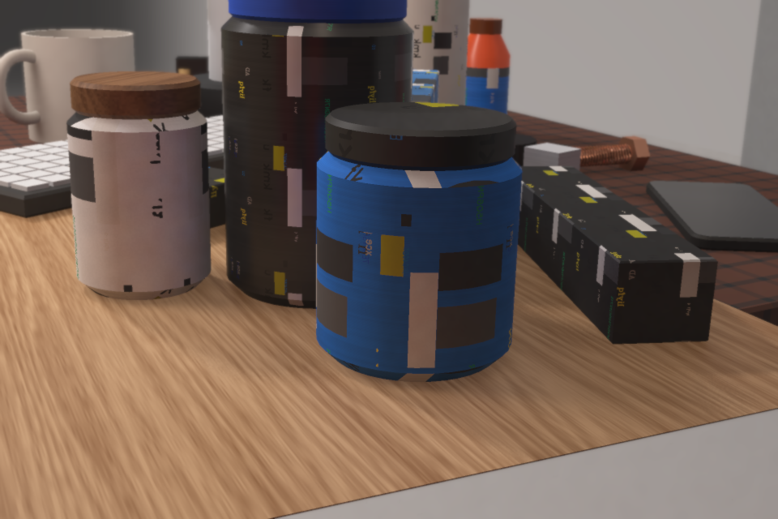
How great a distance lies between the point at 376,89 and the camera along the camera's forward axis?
0.451 metres

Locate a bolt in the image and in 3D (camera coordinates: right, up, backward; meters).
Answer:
(619, 154), at (0.178, 0.081, -0.793)

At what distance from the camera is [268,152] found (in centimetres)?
45.3

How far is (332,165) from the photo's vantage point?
1.282 feet

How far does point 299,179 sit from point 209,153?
311 millimetres

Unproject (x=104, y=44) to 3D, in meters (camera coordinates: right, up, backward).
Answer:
(-0.232, 0.175, -0.837)

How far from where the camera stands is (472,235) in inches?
14.96

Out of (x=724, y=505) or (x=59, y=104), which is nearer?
(x=59, y=104)

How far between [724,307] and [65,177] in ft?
1.338

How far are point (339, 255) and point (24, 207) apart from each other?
0.302m

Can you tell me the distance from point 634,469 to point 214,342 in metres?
2.038

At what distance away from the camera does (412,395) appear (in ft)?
1.267

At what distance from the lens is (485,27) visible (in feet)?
3.021

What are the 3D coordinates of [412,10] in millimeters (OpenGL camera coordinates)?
(17, 188, -776)

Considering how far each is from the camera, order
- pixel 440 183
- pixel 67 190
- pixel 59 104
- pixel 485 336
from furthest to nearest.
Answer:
pixel 59 104
pixel 67 190
pixel 485 336
pixel 440 183

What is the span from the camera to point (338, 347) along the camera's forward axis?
402 mm

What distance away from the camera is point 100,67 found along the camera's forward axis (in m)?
0.839
